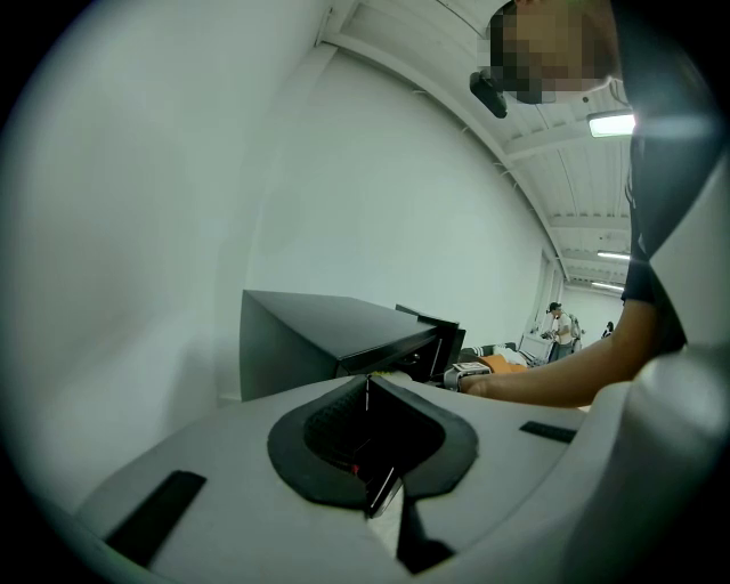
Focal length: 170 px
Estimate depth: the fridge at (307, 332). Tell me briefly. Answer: Close to 18.7 cm.
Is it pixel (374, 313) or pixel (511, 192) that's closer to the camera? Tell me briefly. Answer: Pixel (374, 313) sits closer.
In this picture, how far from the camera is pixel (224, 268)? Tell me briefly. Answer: Roughly 64.1 cm.
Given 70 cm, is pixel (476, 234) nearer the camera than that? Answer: no
